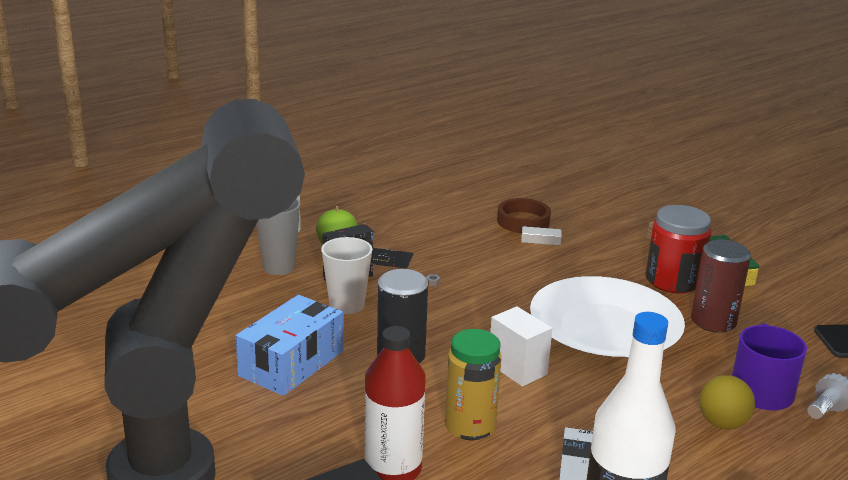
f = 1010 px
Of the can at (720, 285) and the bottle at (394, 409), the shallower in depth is the bottle.
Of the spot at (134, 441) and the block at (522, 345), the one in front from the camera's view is the spot at (134, 441).
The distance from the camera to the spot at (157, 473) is 110 centimetres.
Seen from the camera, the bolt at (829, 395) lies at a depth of 128 centimetres.
